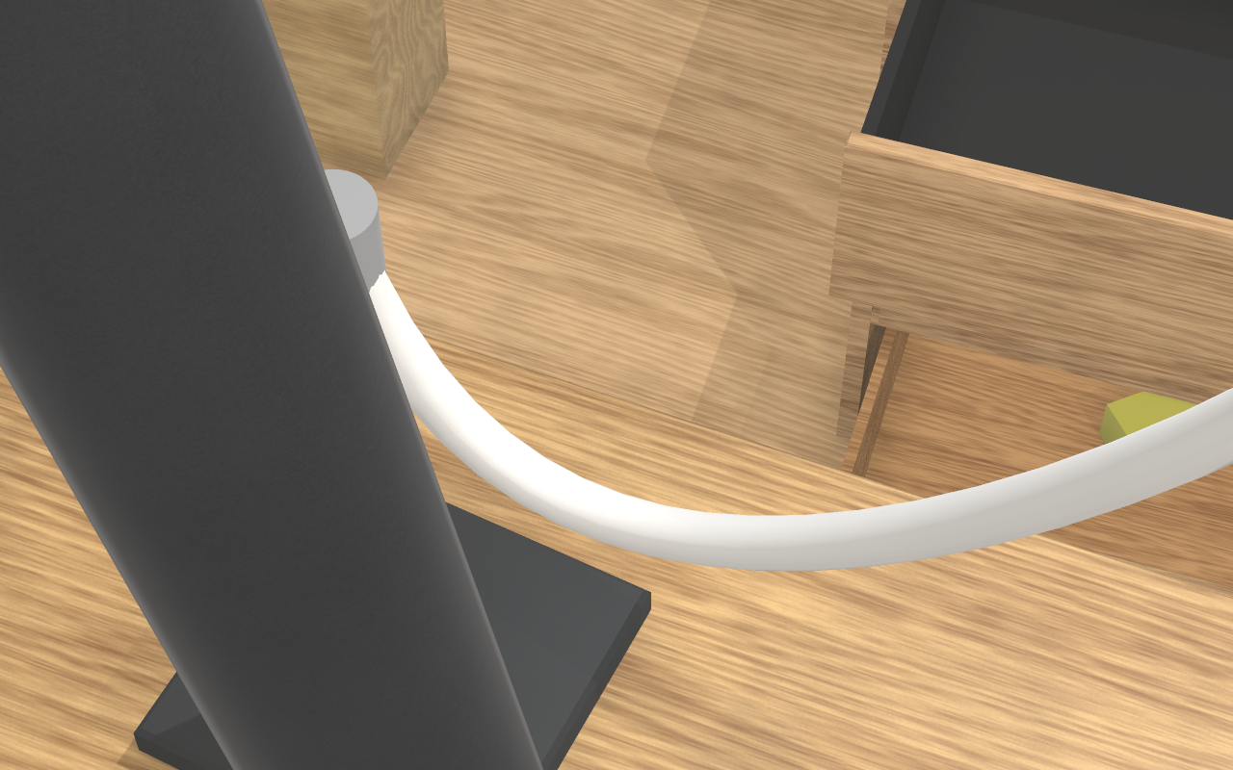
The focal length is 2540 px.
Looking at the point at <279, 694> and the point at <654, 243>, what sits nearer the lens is the point at <279, 694>.
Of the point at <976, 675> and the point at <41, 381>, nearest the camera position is the point at <41, 381>.
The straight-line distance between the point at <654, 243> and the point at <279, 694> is 172.5 cm.
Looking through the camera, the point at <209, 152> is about 26.0 cm away.
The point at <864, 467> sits 187.5 cm from the camera.
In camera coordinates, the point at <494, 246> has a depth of 205.0 cm.
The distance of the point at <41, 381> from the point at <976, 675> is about 55.4 cm.
